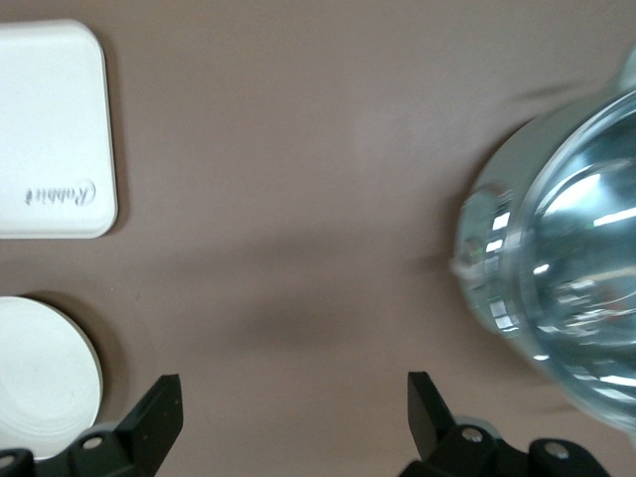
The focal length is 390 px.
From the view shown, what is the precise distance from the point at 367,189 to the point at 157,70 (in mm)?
248

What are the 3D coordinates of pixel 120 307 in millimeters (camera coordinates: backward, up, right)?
(-438, -77, -229)

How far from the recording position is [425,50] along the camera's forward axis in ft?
1.175

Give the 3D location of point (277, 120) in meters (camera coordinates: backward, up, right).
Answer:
(-0.385, 0.120, -0.043)

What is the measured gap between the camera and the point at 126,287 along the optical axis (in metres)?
0.434

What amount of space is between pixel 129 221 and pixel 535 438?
0.489 meters

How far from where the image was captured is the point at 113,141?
1.346 ft

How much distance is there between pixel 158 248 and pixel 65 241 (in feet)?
0.374

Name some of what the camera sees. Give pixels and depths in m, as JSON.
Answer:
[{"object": "plate", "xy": [40, 373], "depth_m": 0.459}, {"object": "tray", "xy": [50, 129], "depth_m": 0.415}]

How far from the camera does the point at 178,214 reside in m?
0.412

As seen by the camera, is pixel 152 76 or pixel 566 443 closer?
pixel 566 443

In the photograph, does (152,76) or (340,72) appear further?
(152,76)

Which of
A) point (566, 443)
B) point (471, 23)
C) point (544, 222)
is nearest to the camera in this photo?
point (566, 443)

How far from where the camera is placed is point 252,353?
42.5 centimetres

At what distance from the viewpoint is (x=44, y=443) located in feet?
1.531

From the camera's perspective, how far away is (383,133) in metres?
0.373

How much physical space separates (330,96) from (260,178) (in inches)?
4.18

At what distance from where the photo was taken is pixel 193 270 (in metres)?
0.420
